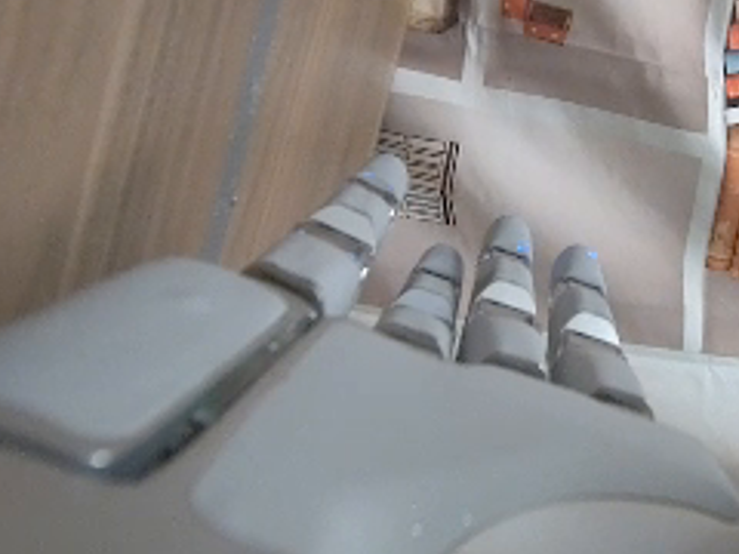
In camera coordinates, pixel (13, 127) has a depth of 0.178 meters.
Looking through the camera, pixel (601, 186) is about 0.517 meters away.
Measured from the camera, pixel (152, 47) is 0.215 meters away.
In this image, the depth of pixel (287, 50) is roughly 0.310 meters.
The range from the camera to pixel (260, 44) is 0.281 meters.
